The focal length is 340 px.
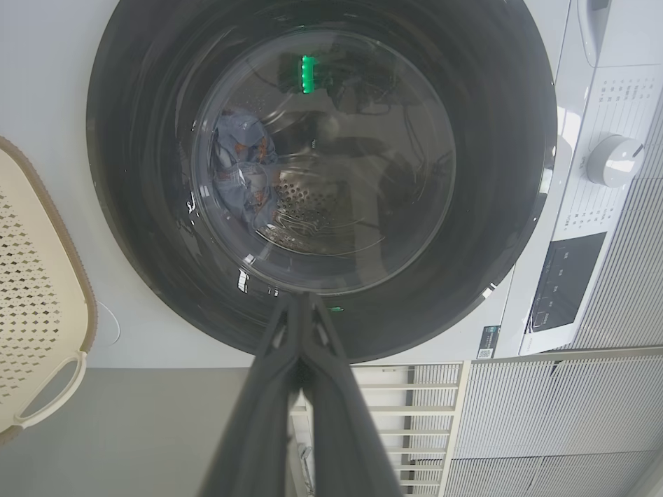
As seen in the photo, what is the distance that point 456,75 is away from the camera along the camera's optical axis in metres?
0.34

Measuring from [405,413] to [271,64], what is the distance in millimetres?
607

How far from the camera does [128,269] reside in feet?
1.48

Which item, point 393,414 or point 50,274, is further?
point 393,414

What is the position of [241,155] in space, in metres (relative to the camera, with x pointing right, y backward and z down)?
(-0.113, -0.427, -0.117)

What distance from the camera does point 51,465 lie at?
0.49m

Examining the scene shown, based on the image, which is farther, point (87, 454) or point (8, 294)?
point (87, 454)

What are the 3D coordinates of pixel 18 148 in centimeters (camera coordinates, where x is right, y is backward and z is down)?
(-36.9, -37.5, -11.9)

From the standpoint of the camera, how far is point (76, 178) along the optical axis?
39.2 cm

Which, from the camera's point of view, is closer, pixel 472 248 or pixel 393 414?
pixel 472 248

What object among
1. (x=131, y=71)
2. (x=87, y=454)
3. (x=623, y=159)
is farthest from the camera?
(x=87, y=454)

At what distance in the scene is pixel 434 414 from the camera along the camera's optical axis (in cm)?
62.6

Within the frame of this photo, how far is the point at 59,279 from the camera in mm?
417

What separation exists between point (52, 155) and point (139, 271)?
17.1cm

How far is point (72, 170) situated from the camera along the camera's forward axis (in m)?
0.39

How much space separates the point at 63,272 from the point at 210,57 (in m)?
0.33

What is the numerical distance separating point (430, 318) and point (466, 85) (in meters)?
0.26

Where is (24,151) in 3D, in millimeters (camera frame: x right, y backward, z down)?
(-363, -376, -116)

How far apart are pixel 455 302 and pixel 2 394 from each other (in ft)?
1.74

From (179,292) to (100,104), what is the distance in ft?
0.71

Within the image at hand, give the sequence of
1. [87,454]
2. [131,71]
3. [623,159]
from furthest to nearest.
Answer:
[87,454] > [623,159] > [131,71]

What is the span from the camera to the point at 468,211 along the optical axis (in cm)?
38.5

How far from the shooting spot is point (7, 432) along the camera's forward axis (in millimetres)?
300
